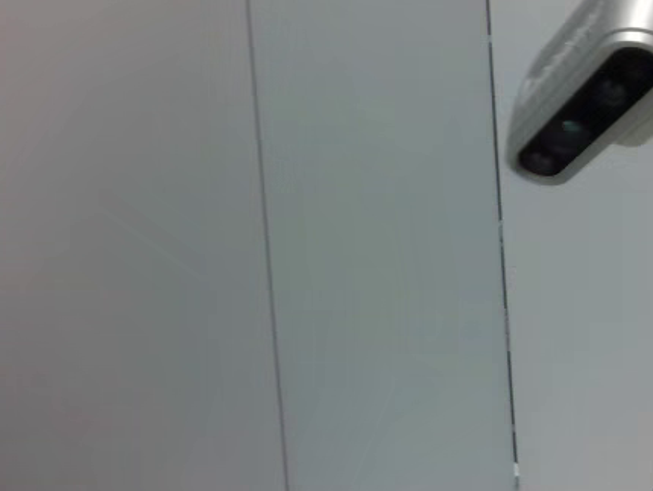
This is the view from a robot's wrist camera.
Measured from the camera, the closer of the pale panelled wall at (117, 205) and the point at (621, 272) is the pale panelled wall at (117, 205).
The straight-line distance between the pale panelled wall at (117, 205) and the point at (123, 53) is 0.083m.
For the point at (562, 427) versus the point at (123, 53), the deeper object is the point at (562, 427).
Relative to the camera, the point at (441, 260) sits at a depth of 0.829m.
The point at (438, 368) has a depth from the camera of 0.820m.
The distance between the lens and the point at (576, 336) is 0.923m.
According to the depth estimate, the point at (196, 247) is 0.552m from the camera.
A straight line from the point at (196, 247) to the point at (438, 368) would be 0.338m long.
